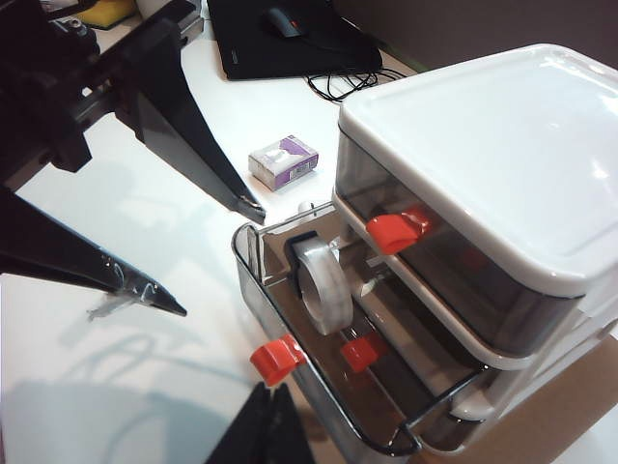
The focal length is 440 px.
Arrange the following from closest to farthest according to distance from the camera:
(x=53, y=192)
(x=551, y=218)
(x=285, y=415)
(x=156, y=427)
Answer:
1. (x=285, y=415)
2. (x=551, y=218)
3. (x=156, y=427)
4. (x=53, y=192)

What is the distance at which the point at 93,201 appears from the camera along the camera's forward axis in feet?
1.685

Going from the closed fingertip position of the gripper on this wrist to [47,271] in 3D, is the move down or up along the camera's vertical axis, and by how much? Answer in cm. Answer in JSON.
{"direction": "up", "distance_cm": 2.2}

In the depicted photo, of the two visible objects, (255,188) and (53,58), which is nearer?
(53,58)

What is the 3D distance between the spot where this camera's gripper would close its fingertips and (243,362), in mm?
295

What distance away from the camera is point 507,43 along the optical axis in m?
0.606

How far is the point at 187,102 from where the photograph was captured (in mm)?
183

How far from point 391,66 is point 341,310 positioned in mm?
695

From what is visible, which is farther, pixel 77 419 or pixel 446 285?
pixel 77 419

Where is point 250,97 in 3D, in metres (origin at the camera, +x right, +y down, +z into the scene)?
(-0.103, -0.216, 0.712)

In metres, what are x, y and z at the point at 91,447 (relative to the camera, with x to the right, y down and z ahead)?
(-0.163, 0.158, 0.322)

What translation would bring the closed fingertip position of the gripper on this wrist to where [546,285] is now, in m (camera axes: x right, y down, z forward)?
(0.080, -0.020, 0.040)

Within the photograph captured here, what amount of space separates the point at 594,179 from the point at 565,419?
166mm

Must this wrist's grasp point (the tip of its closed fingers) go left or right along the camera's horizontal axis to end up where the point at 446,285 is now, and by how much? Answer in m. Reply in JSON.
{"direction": "right", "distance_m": 0.063}

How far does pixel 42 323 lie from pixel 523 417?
392 millimetres

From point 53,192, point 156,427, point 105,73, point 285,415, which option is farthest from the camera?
point 53,192

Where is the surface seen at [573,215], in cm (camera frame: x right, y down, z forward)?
(8.9, -0.5, 15.2)

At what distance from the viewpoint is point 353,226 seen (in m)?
0.217

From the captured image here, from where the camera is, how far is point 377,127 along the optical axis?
0.185 metres

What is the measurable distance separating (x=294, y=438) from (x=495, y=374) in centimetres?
14.4

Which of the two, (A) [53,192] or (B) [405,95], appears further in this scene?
(A) [53,192]

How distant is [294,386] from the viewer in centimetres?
35.7

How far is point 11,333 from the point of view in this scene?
0.385 meters

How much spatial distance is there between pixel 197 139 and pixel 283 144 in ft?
1.271

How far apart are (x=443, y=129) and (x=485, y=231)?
0.196ft

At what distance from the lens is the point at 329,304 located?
8.52 inches

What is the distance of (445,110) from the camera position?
0.650 ft
